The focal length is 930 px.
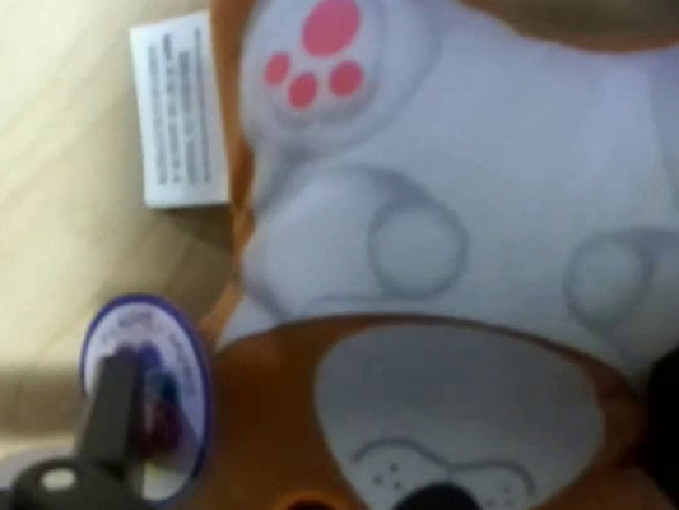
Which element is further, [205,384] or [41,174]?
[41,174]

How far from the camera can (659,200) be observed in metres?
0.139

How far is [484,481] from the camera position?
0.139 m

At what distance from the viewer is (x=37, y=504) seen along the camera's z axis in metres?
0.104

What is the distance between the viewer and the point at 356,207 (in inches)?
5.25

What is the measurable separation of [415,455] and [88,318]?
0.251ft

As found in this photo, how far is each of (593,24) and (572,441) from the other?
0.090m

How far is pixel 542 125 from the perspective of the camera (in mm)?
136

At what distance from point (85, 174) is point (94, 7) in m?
0.031

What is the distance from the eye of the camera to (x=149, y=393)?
144 millimetres

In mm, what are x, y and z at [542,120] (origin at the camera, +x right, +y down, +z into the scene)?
(28, -19, 136)

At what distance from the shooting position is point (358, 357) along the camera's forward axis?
0.135 m

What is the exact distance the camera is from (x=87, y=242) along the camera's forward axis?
7.01 inches

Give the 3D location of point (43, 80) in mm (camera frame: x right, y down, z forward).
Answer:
(-55, -33, 171)

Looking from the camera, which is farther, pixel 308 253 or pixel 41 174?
pixel 41 174

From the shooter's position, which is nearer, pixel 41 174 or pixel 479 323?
pixel 479 323

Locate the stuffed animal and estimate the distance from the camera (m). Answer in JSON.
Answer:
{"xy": [487, 177], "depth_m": 0.135}
